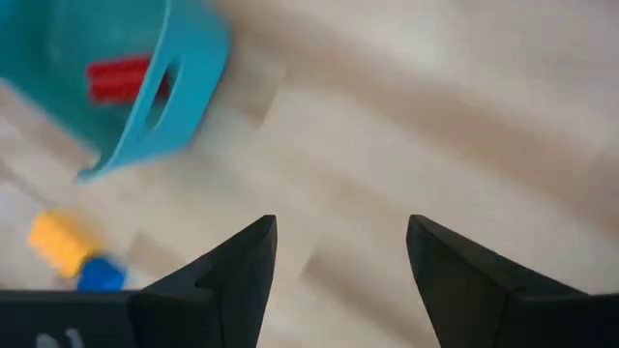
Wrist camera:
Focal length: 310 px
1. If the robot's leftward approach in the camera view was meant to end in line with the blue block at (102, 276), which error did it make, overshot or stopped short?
Stopped short
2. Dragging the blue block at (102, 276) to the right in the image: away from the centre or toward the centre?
Toward the centre
